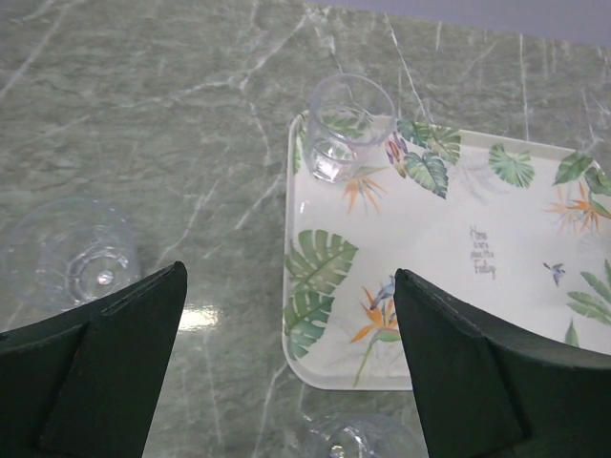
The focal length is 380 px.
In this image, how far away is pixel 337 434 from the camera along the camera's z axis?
13.42 inches

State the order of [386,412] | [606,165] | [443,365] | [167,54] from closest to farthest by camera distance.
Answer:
1. [443,365]
2. [386,412]
3. [167,54]
4. [606,165]

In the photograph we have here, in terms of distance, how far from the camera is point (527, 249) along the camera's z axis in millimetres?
450

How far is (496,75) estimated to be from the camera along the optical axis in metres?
0.555

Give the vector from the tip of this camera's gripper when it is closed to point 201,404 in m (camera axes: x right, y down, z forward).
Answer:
(-0.084, 0.133, 0.175)

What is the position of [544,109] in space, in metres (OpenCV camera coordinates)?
(0.361, -0.184, 0.555)

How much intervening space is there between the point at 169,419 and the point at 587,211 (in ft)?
1.842

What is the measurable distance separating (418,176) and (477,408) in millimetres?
400

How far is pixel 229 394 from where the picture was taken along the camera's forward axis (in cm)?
33.2

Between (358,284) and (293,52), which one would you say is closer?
(358,284)

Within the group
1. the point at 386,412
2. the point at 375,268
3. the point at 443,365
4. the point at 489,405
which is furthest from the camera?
the point at 375,268

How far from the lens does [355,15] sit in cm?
53.0

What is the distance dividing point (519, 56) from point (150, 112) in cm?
55.7

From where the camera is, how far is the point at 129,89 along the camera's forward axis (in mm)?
411

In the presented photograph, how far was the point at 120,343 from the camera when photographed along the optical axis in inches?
3.87

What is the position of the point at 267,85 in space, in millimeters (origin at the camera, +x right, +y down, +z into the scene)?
(-44, -178, 455)

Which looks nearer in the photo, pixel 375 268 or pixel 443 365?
pixel 443 365

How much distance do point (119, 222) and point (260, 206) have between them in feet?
0.455

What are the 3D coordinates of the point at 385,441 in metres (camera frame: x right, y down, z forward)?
(0.076, 0.197, 0.348)

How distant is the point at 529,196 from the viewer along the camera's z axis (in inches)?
18.95

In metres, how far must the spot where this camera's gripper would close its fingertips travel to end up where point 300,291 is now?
0.228

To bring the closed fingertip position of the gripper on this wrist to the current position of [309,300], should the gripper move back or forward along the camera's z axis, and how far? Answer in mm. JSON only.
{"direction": "forward", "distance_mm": 223}

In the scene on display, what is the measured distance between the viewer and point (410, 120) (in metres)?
0.459

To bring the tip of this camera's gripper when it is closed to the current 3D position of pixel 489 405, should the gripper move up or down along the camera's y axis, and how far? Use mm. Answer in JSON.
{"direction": "down", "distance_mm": 17}

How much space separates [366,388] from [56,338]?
320mm

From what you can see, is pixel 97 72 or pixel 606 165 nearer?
pixel 97 72

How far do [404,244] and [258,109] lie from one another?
231mm
